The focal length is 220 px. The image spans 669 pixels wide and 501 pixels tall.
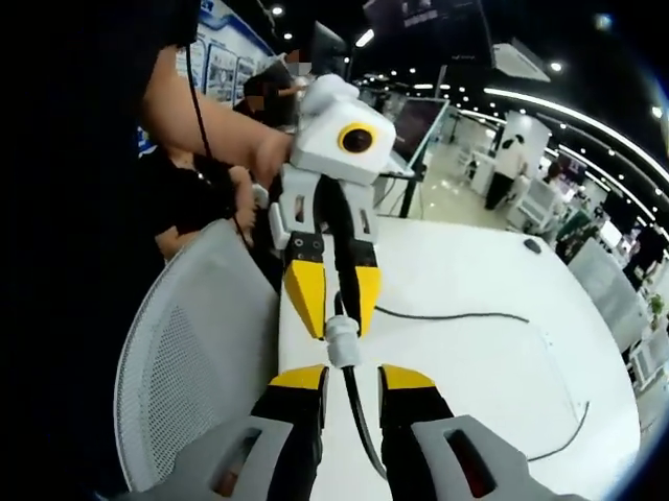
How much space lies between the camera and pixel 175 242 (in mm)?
518

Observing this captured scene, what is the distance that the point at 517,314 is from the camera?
408mm

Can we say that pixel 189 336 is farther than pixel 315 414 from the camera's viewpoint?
Yes

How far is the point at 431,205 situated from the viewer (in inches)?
106.29

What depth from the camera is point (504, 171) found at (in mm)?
2445

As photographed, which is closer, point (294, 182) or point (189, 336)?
point (294, 182)

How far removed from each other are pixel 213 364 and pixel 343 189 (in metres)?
0.247

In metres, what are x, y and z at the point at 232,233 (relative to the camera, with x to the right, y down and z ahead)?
(-0.172, -0.040, 0.309)

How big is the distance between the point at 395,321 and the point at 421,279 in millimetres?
139

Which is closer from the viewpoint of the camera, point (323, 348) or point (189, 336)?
point (189, 336)

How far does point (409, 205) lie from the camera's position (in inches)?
30.85

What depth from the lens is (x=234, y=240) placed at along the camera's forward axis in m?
0.311

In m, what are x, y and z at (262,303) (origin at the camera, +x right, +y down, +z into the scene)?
(-0.137, 0.074, 0.351)

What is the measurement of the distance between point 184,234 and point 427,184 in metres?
3.555

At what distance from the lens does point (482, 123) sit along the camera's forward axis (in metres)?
3.905

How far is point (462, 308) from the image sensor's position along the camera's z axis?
0.409 metres

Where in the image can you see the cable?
[353,402]

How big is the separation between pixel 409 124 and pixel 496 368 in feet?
2.277
